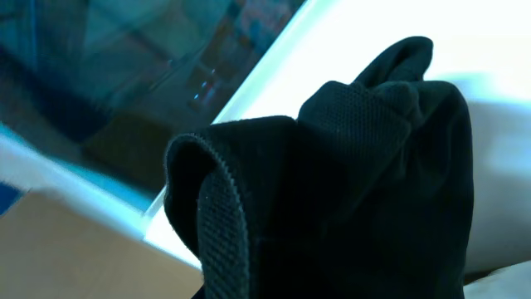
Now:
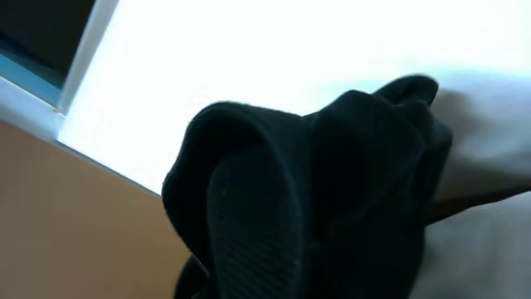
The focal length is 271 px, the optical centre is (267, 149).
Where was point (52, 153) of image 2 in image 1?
[141, 249]
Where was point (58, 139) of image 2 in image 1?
[145, 239]
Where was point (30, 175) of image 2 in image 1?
[128, 269]
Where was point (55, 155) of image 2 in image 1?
[143, 251]
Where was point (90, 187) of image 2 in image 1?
[166, 274]
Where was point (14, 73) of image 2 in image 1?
[118, 192]
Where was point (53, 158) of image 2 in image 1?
[142, 253]
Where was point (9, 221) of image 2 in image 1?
out of view
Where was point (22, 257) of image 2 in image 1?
out of view
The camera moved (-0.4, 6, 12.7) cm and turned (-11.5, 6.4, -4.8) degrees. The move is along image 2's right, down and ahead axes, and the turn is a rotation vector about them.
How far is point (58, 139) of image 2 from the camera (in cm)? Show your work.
In image 1: (145, 239)
Lens distortion: small
With the camera's turn undone = (145, 239) rotated by (11.5, -6.4, 4.8) degrees = (108, 173)
Parallax in x = 108 − 58 = 50 px
Pixels from centre = 108 − 267 = -159 px
Depth = (focal length × move right − pixels from centre × move ahead) / parallax = (271 × (-0.4) − (-159) × 12.7) / 50 = (-108.4 − (-2019.3)) / 50 = 1910.9 / 50 = 38.2 cm
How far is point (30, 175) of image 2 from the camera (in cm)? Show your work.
In image 1: (128, 269)
Lens distortion: small
With the camera's turn undone = (128, 269) rotated by (11.5, -6.4, 4.8) degrees = (90, 201)
Parallax in x = 90 − 30 = 60 px
Pixels from centre = 90 − 267 = -177 px
Depth = (focal length × move right − pixels from centre × move ahead) / parallax = (271 × (-0.4) − (-177) × 12.7) / 60 = (-108.4 − (-2247.9)) / 60 = 2139.5 / 60 = 35.7 cm
